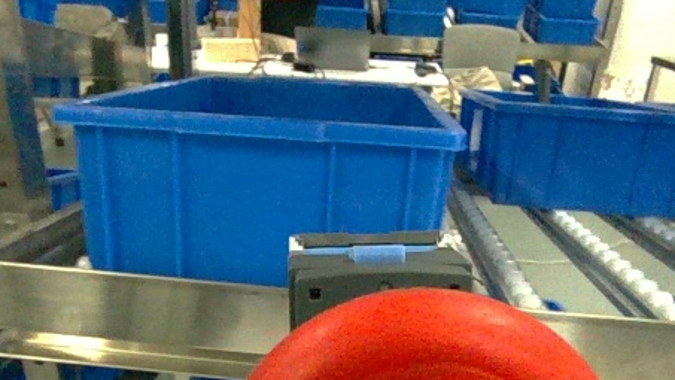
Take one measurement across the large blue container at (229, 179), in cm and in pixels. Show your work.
Actual span ~ 31.8 cm
Edge pixels: (81, 172), (445, 190)
Apparent span = sqrt((445 - 81)**2 + (190 - 172)**2) = 364 px
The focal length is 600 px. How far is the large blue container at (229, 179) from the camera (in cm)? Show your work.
Distance from the camera = focal length * actual span / apparent span = 600 * 31.8 / 364 = 52.4 cm
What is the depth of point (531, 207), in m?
1.007
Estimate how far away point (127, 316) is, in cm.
55.3
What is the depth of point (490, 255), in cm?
76.7
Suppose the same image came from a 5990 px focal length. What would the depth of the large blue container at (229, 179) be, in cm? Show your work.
Distance from the camera = focal length * actual span / apparent span = 5990 * 31.8 / 364 = 523.3 cm
